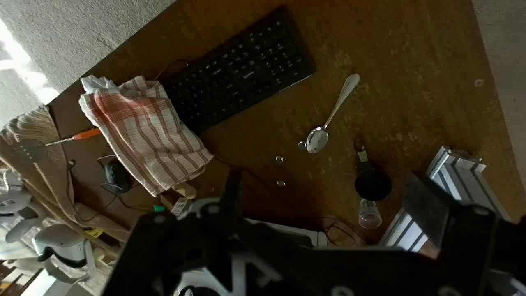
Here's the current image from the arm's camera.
Confirm or deny: the keyboard at (260, 63) is wider than 10 centimeters. Write 1 for yes and 0 for no.
1
Roughly how long would you say the towel at (161, 152) is? A rough figure will do.
Roughly 28 centimeters at its longest.
Camera-to-towel at (161, 152) range? A rough figure will do.
70 centimeters from the camera.
